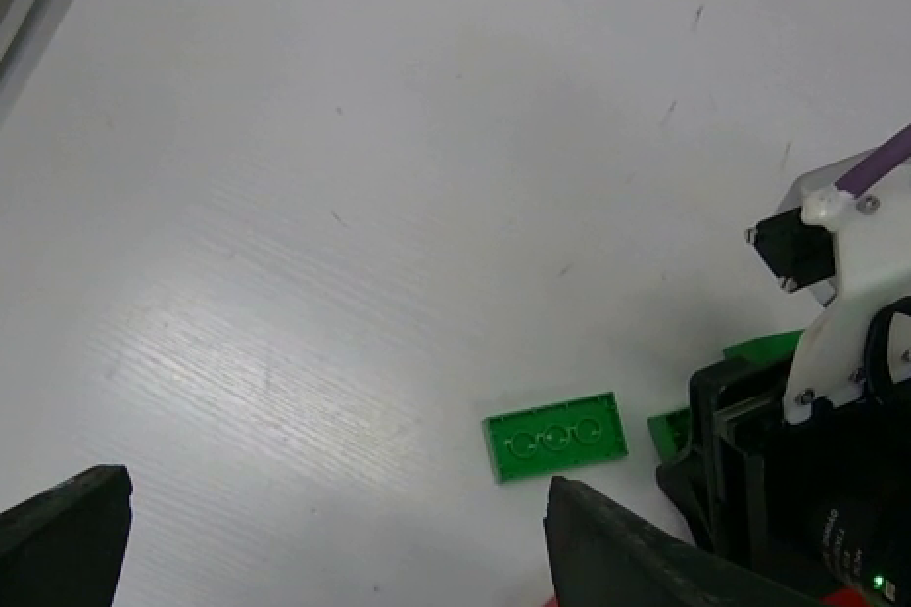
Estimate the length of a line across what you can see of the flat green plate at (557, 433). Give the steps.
Actual span ~ 6.7 cm
Edges: (488, 452), (622, 424)
Apparent span = sqrt((622 - 488)**2 + (452 - 424)**2) = 137 px
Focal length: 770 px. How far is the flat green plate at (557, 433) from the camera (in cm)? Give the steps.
Distance = focal length * actual span / apparent span = 770 * 6.7 / 137 = 37.7 cm
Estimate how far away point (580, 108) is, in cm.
39.5
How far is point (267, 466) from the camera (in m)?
0.370
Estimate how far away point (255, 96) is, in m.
0.389
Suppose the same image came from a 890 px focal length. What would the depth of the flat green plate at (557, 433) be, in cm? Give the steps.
Distance = focal length * actual span / apparent span = 890 * 6.7 / 137 = 43.5 cm
